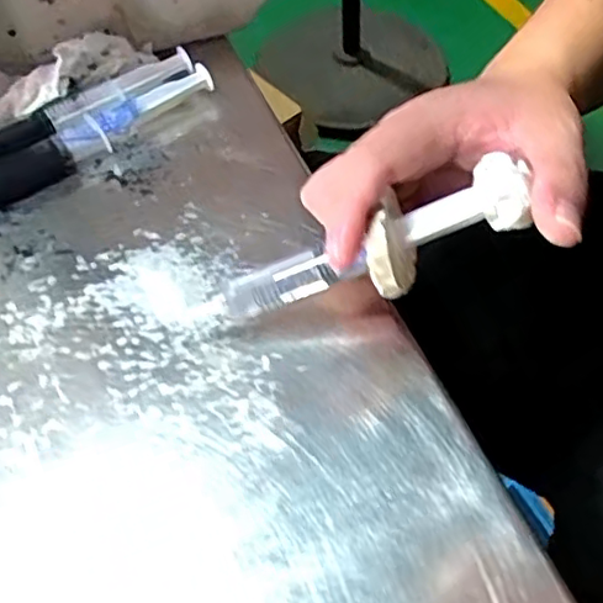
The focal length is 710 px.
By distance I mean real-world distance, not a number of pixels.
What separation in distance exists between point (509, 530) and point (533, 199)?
0.406 ft

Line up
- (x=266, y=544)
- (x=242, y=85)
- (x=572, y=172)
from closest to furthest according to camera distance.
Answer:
(x=572, y=172), (x=266, y=544), (x=242, y=85)

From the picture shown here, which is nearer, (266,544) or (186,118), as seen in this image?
(266,544)

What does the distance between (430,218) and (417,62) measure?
1.403m

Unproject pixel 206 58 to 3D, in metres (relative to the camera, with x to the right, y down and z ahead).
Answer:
(-0.057, -0.147, 0.430)

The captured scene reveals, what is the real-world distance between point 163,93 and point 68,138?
0.056 meters

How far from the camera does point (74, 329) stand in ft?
1.074

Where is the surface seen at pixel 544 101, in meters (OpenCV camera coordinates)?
(0.098, -0.080, 0.275)

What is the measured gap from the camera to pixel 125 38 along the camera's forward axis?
0.395 meters

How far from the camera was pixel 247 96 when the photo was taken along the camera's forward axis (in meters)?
0.426

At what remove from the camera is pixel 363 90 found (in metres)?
1.648

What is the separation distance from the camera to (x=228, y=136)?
39.1cm

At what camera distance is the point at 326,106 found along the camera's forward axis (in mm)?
1615

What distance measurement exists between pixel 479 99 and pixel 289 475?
165mm

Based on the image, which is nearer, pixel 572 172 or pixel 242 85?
pixel 572 172

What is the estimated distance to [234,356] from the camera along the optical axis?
0.313 metres

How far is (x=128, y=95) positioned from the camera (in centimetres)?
39.1

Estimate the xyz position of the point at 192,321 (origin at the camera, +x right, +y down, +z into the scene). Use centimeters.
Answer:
(-4.7, 0.8, 32.2)

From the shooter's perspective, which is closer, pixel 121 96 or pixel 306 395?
pixel 306 395

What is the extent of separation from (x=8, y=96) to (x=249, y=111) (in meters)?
0.128

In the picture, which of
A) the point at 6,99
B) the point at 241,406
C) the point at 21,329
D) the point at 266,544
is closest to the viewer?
the point at 266,544

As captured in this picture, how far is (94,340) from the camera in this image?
0.323 m
